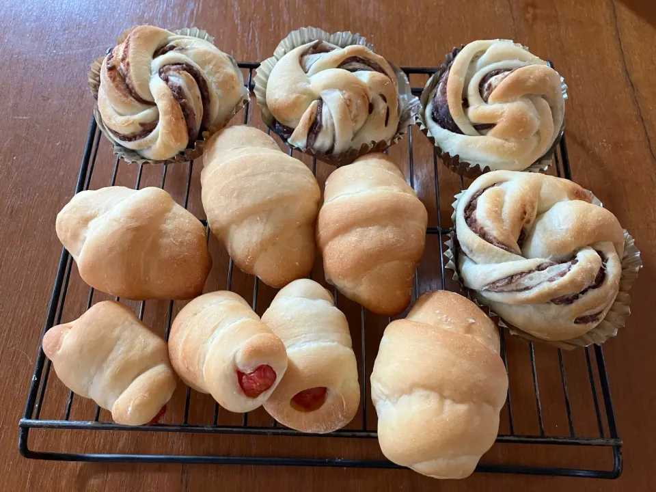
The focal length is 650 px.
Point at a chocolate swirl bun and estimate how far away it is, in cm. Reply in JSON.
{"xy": [538, 253], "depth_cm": 35.5}
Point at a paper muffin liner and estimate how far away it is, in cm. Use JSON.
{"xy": [586, 337], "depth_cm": 37.6}
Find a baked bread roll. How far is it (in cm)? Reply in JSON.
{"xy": [439, 386], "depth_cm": 31.8}
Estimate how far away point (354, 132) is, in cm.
41.8
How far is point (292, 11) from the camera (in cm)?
52.9
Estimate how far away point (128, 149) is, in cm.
42.6
